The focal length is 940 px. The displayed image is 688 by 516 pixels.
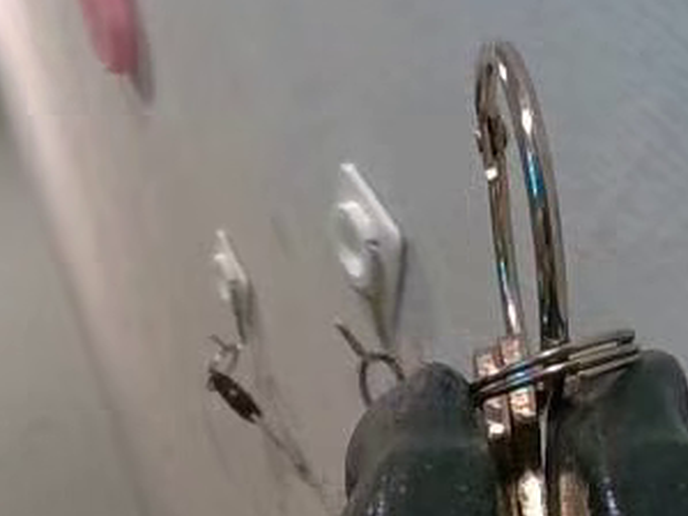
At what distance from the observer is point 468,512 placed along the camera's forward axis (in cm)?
6.8

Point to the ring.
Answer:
[516, 203]

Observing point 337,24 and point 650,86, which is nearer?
point 650,86

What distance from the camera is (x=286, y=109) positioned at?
15.64 inches

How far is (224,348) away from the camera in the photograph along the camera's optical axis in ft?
1.964

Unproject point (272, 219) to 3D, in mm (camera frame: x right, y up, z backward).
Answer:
(-33, 17, -460)

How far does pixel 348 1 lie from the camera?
0.309 metres

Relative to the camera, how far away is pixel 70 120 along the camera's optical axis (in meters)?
0.960

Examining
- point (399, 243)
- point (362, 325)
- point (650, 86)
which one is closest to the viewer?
point (650, 86)

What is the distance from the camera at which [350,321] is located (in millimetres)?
396

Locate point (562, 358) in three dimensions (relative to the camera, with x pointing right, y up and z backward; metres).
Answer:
(0.023, -0.010, -0.095)

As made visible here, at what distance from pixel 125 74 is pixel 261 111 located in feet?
0.985

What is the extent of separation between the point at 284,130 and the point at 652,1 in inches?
9.72

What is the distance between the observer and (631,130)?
0.624ft

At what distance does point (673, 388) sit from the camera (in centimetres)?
8.7

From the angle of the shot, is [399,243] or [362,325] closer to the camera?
[399,243]

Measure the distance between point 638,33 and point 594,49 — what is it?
0.050 ft

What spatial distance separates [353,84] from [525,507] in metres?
0.253
